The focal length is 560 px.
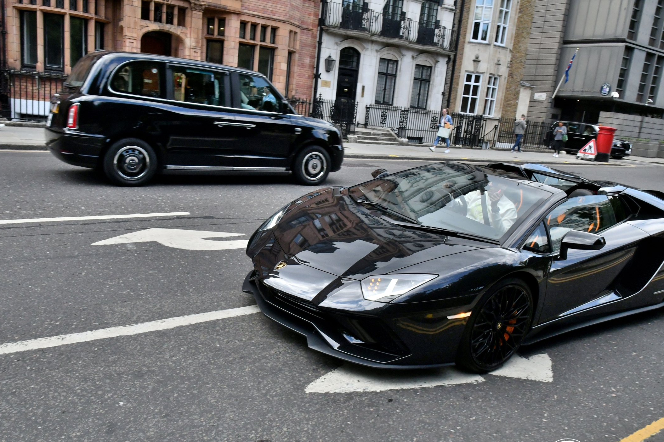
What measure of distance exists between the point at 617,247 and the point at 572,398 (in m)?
1.55

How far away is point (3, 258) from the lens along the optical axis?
4796 mm

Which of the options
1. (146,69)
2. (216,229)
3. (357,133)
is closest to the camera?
(216,229)

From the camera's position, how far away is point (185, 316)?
403 cm

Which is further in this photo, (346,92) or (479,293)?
(346,92)

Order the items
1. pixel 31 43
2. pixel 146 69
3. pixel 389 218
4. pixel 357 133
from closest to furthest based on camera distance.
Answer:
pixel 389 218, pixel 146 69, pixel 31 43, pixel 357 133

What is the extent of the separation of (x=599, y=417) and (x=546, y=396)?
32 centimetres

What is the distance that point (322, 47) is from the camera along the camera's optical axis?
24414mm

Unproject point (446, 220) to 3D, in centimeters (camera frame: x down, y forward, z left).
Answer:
(0, 417, -86)

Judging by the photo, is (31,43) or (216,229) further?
(31,43)

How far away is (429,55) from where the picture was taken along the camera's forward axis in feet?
93.2

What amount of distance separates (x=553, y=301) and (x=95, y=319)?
327cm

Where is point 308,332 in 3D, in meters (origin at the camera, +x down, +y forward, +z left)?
(0.70, 3.48, 0.15)

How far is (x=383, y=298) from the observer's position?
3.29 metres

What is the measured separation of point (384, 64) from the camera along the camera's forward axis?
26.9 meters

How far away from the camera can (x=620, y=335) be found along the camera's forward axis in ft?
15.5

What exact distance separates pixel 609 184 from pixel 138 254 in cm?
442

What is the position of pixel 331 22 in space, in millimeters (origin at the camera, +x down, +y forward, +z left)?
(-8635, 24283, 27)

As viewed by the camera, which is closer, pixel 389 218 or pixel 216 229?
pixel 389 218

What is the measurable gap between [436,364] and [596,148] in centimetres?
2629

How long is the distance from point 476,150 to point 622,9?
52.5ft

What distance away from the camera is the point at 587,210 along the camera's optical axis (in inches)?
178

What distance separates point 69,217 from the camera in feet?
20.6
